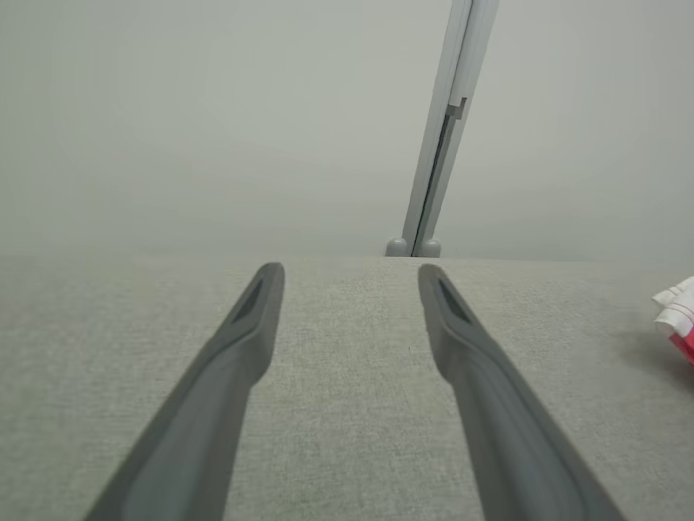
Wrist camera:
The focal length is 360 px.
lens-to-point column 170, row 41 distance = 0.478m
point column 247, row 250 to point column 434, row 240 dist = 0.356m
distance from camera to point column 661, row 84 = 0.577m
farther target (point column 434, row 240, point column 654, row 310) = point column 434, row 240
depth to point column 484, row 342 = 0.075m
